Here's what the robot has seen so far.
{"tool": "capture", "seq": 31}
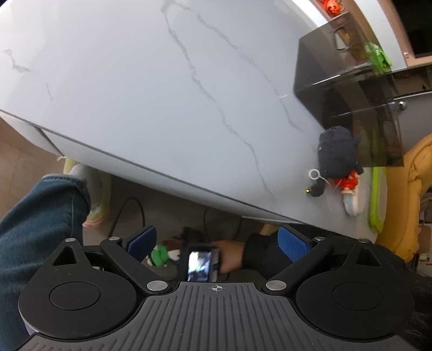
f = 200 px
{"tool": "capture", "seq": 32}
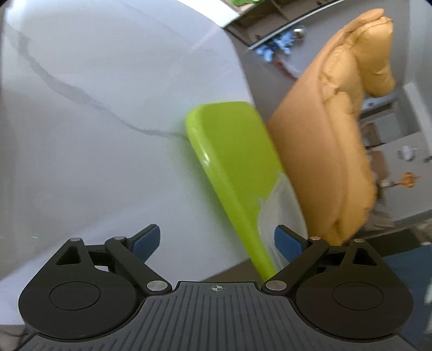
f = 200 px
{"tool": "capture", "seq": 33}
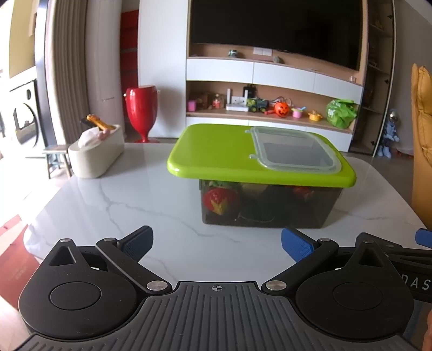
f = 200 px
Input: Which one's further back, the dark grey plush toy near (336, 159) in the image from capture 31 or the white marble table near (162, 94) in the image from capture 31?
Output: dark grey plush toy
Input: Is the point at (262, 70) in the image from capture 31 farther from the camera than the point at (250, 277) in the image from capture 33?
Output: No.
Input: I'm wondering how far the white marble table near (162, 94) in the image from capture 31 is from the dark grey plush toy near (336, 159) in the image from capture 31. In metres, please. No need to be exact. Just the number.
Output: 0.26
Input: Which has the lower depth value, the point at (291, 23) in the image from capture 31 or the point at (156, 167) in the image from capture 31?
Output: point at (156, 167) in the image from capture 31
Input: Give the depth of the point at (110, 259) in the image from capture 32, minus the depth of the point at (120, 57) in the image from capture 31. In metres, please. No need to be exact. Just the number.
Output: -0.07
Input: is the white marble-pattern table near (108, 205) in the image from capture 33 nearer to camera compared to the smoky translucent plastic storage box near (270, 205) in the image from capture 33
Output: No.
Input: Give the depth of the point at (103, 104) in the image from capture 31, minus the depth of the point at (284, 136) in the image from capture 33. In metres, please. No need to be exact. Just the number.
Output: -0.31
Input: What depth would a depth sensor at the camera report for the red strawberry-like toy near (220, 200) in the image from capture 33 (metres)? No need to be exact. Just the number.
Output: 0.37
